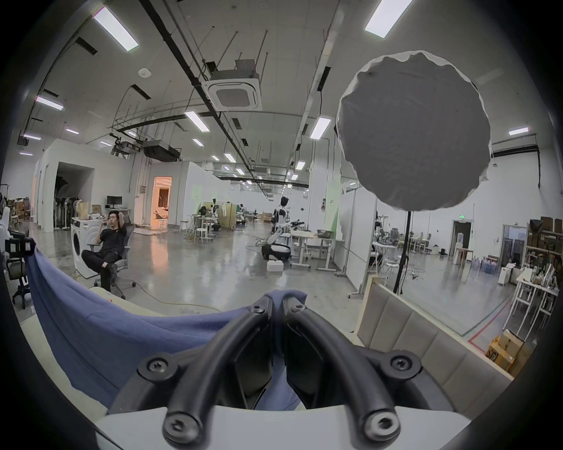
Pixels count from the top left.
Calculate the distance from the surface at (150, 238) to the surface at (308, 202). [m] My estimate is 5.538 m.
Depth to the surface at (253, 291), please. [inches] It's about 91.7 in away.
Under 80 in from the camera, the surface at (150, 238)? No.
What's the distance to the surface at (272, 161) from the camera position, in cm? Depth: 713.1 cm.
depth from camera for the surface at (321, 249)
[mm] Roughly 4562 mm.
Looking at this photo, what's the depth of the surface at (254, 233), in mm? The depth is 6645 mm.
